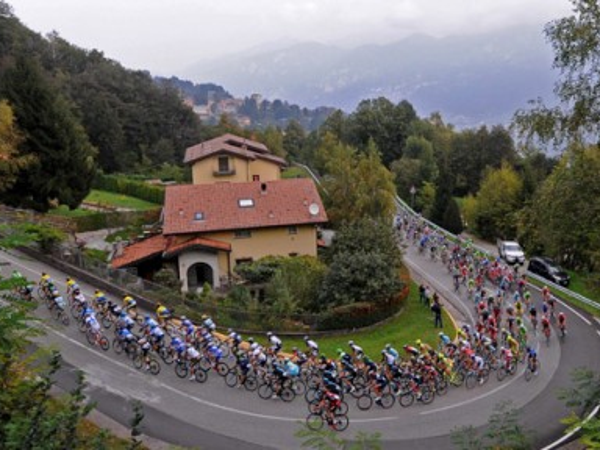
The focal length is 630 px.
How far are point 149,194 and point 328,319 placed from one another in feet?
118

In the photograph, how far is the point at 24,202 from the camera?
40065 mm

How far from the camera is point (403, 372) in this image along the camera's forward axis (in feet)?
65.2

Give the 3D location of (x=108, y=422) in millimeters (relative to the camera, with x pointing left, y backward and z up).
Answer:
(5099, -17004, -5271)

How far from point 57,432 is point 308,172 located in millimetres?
65594

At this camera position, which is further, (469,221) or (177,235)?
(469,221)

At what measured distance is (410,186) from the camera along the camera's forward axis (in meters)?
71.7

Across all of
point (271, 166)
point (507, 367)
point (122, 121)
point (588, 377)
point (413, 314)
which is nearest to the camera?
point (588, 377)

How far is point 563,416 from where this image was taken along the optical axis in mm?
19281

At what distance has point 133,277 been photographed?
2748 centimetres

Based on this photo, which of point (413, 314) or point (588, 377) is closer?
point (588, 377)

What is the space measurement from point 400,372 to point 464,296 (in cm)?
1431

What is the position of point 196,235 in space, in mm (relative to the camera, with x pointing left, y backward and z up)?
(5445, -33334, -532)

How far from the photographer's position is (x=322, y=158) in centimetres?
6808

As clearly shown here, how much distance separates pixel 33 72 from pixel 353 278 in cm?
2498

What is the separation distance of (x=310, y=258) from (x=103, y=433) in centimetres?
2563

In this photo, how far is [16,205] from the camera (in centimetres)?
3989

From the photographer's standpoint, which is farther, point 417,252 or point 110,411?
point 417,252

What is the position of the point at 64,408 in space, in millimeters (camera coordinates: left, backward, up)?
(3132, -8519, -2448)

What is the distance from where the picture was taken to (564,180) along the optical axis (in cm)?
1405

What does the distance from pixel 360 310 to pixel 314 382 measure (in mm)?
8438

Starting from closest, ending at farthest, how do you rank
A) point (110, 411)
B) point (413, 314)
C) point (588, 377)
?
1. point (588, 377)
2. point (110, 411)
3. point (413, 314)

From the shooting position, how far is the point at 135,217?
145ft
